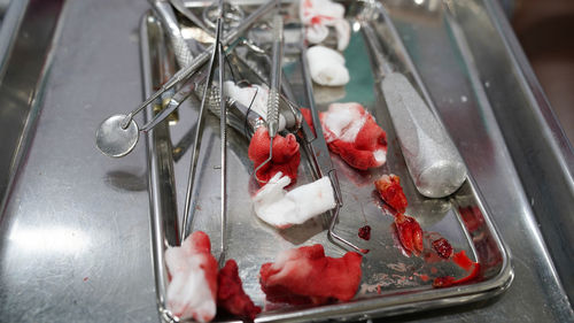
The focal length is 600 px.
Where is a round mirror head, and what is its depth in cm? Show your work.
Position in the image: (116, 137)
Edges: (97, 145), (137, 128)
Apparent size = √((137 − 97)² + (145 − 128)²) = 43 px
True size ≈ 2.2 cm
Distance from the camera = focal length × true size / apparent size = 600 × 2.2 / 43 = 30.7 cm
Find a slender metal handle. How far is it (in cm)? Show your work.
Position in the image: (276, 76)
Edges: (271, 137), (278, 14)
Apparent size = √((278 − 271)² + (137 − 14)²) = 123 px
True size ≈ 6.4 cm
Distance from the camera = focal length × true size / apparent size = 600 × 6.4 / 123 = 31.2 cm
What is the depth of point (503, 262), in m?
0.280
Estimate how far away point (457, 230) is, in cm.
30.2
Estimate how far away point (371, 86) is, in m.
0.363
